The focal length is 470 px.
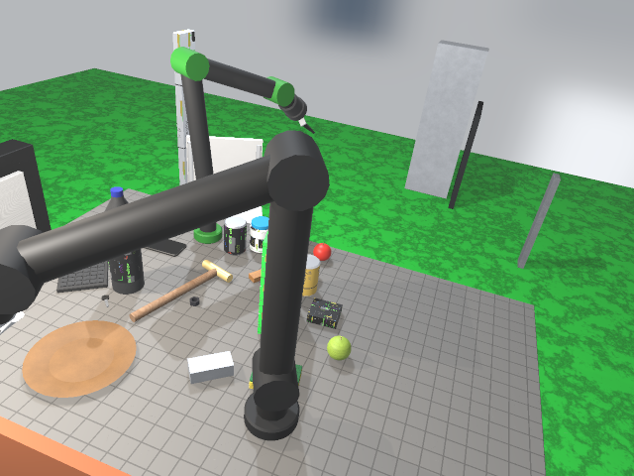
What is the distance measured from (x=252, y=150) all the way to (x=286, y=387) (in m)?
1.956

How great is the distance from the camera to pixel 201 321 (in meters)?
1.288

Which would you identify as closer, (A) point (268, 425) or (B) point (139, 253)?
(A) point (268, 425)

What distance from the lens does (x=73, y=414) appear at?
1.010 metres

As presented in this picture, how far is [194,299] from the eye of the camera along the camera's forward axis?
135.1 cm

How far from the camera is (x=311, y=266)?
1.375m

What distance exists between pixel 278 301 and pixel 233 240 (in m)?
0.734

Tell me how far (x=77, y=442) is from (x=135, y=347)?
0.256m

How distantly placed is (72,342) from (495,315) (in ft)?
3.893

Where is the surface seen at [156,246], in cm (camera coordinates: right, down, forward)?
(-52.7, 2.8, 154.8)

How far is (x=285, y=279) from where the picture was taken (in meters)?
0.809

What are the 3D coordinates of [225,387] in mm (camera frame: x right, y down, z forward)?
(-215, 351, 1112)

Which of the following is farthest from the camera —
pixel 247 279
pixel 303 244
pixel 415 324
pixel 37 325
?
pixel 247 279

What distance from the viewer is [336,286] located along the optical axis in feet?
4.885

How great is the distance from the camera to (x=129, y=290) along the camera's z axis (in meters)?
1.342

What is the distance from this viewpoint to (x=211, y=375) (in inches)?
43.99

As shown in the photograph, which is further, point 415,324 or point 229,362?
point 415,324

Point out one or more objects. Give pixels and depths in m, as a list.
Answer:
- block (210,367): 1.112 m
- plate (78,359): 1.129 m
- hammer (182,290): 1.357 m
- jar (258,233): 1.547 m
